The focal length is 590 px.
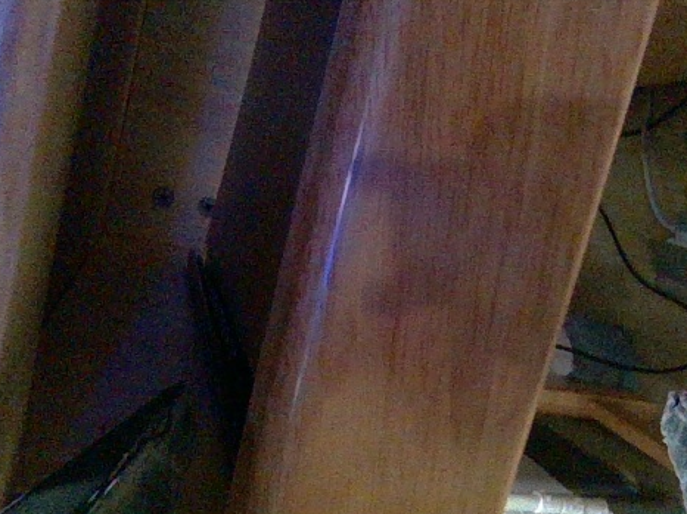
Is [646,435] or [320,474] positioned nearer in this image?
[320,474]

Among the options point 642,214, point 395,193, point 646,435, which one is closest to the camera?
point 395,193

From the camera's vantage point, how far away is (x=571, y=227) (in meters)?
0.093

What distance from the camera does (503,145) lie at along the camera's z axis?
0.089 meters

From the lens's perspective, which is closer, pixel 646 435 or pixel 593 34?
pixel 593 34

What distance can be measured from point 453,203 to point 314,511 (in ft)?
0.175

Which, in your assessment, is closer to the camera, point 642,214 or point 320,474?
point 320,474

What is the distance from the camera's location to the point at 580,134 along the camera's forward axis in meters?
0.091

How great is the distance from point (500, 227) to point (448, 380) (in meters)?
0.026

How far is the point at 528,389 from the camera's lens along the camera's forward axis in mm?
95

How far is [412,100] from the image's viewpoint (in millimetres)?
85

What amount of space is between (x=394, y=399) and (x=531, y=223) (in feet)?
0.116

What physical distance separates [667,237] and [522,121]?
0.844m

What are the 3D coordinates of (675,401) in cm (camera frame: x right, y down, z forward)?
(5.7, 2.5, 9.5)

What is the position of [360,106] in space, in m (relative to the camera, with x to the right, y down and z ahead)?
(0.003, -0.021, 0.085)

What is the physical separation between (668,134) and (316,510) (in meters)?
0.928

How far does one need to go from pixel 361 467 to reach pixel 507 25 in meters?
0.071

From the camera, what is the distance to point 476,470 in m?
0.097

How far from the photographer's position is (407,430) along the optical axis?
94 millimetres

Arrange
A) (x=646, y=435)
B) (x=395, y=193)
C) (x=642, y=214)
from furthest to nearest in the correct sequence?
(x=642, y=214)
(x=646, y=435)
(x=395, y=193)

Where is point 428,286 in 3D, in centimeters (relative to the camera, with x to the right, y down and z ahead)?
(1.3, 0.5, 9.0)

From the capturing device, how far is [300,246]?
0.094 metres

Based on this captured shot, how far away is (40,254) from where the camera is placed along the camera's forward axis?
0.275 ft
